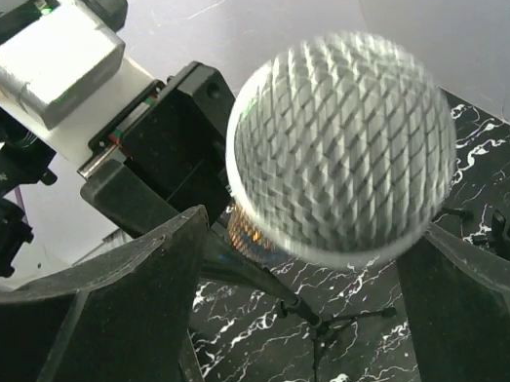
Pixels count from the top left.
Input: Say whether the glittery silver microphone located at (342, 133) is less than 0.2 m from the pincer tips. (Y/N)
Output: Y
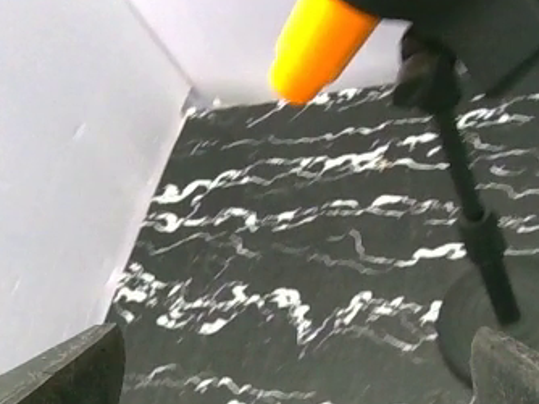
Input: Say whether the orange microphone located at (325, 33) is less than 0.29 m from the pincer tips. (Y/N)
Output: Y
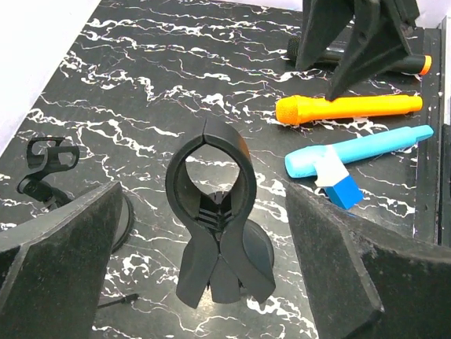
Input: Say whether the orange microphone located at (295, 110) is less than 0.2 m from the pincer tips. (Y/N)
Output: N
